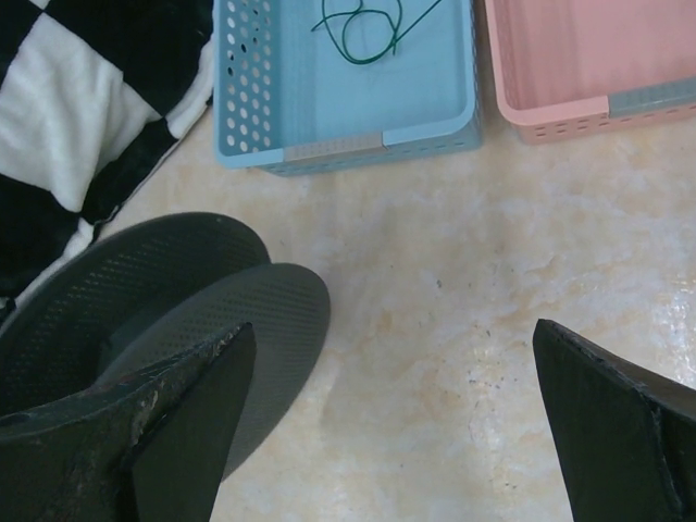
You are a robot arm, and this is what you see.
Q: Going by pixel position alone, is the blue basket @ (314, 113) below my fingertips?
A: no
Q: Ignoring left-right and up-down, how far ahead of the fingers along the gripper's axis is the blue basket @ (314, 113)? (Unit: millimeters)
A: 310
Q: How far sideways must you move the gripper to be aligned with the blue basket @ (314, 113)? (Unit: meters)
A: left: 0.080
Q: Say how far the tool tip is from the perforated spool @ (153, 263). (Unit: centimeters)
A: 21.5
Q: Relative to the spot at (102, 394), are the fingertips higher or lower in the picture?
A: higher
